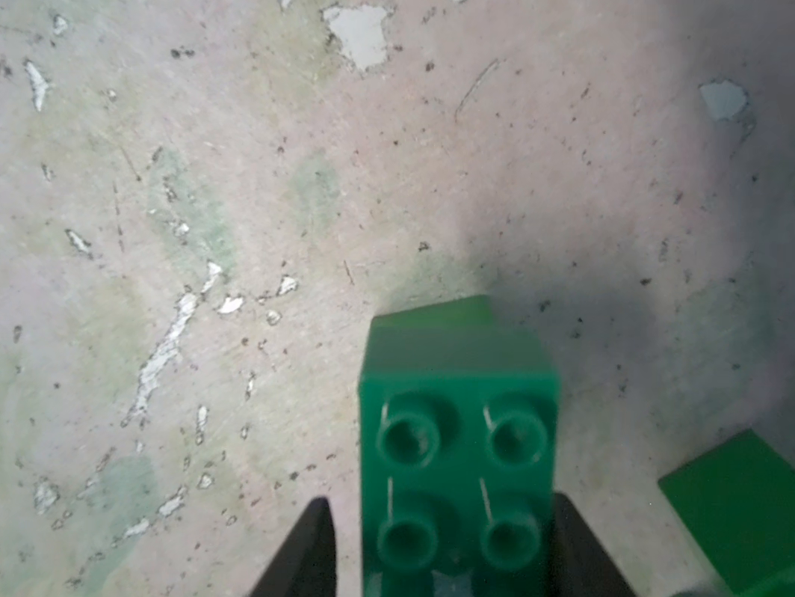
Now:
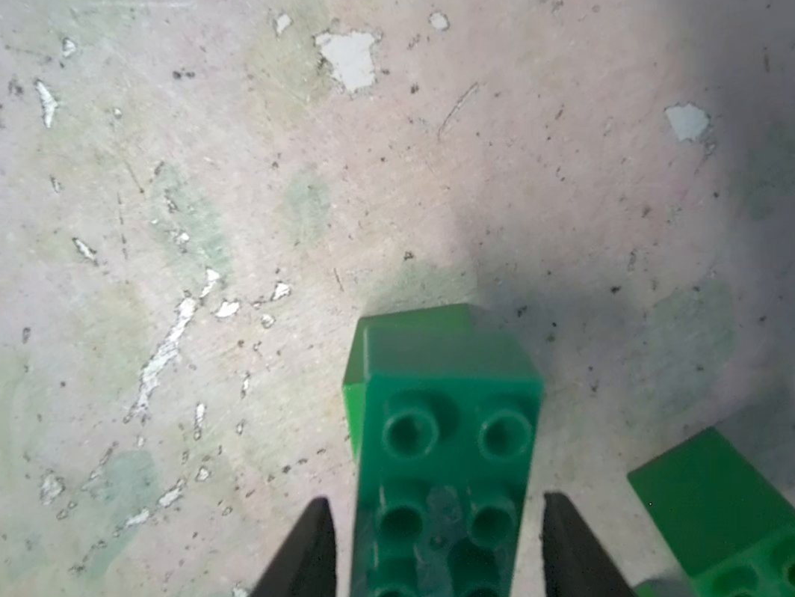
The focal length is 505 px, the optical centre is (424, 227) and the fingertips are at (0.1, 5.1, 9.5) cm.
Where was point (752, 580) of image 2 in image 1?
out of view
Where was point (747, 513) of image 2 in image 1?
out of view
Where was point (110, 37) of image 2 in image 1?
[104, 13]
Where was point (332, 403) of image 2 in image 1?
[342, 405]
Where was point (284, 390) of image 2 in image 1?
[291, 392]
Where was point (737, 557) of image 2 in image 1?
[787, 572]
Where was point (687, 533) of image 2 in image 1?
[727, 544]
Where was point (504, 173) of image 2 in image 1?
[526, 157]
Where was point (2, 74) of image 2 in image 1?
out of view
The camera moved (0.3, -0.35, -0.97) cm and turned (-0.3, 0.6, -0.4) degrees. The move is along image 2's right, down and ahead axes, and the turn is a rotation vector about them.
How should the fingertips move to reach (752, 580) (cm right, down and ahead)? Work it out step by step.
Same point in image 1: out of view, so can't triangulate
Estimated depth: about 12.5 cm
Right of the camera: about 8.1 cm
Down from the camera: about 8.1 cm
From the fingertips = (right, down, depth) - fingertips = (8.1, 8.1, 12.5) - (0.1, 5.1, 9.5) = (8.0, 3.0, 3.0) cm
Between the fingers? no
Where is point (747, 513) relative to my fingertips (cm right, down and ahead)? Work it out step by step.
Same point in image 1: out of view, so can't triangulate
Estimated depth: about 13.3 cm
Right of the camera: about 8.5 cm
Down from the camera: about 7.0 cm
From the fingertips = (right, down, depth) - fingertips = (8.5, 7.0, 13.3) - (0.1, 5.1, 9.5) = (8.4, 1.9, 3.8) cm
Between the fingers? no
